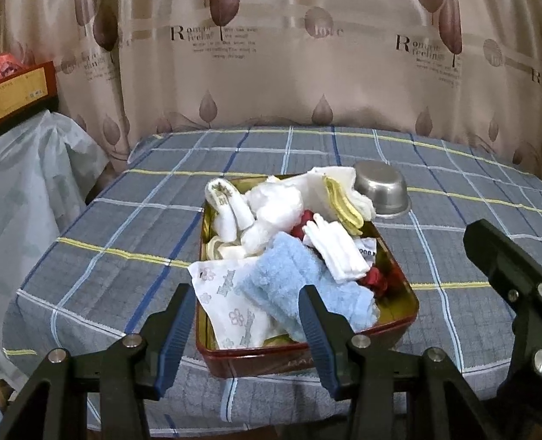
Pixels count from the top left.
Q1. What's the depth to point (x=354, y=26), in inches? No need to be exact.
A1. 18 in

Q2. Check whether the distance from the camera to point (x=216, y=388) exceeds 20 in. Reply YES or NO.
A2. NO

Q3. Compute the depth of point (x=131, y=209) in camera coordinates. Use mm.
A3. 371 mm

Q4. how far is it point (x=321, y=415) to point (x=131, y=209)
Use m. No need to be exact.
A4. 0.37 m

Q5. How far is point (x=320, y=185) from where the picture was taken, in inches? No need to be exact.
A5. 10 in

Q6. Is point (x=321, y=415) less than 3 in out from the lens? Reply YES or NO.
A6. NO

